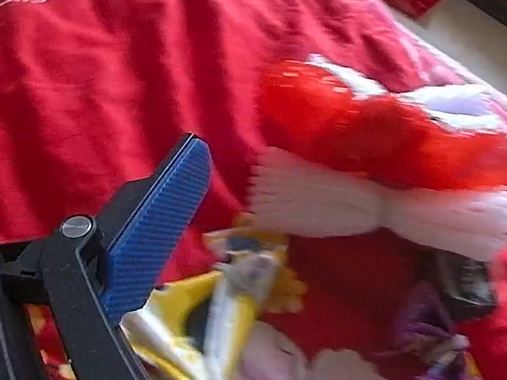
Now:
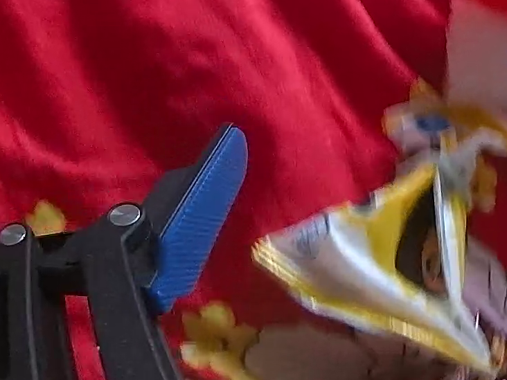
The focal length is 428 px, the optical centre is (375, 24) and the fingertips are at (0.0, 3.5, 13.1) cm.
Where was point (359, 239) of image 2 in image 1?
[153, 309]
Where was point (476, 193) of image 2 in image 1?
[281, 297]
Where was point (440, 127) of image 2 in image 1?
[240, 247]
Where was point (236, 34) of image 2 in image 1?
[110, 171]
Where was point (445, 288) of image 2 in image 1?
[210, 355]
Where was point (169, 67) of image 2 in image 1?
[66, 188]
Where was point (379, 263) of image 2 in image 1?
[167, 328]
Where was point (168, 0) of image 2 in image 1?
[71, 144]
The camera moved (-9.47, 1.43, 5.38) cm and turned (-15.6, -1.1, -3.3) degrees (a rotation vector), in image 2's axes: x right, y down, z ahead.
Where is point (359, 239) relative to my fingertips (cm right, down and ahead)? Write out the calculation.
In image 1: (153, 309)
Lens distortion: too large to triangulate
Depth by eye ≈ 11.3 cm
Right of the camera ≈ -0.4 cm
Down from the camera ≈ 6.2 cm
Offset = (right, down, depth) - fingertips = (-0.4, 6.2, 11.3) - (0.0, 3.5, 13.1) = (-0.4, 2.7, -1.8) cm
Between the fingers? no
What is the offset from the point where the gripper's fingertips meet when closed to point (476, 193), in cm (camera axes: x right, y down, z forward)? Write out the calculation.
In image 1: (281, 297)
Lens distortion: too large to triangulate
Depth by eye ≈ 16.9 cm
Right of the camera ≈ 4.3 cm
Down from the camera ≈ 7.2 cm
Offset = (right, down, depth) - fingertips = (4.3, 7.2, 16.9) - (0.0, 3.5, 13.1) = (4.3, 3.7, 3.8) cm
Between the fingers? no
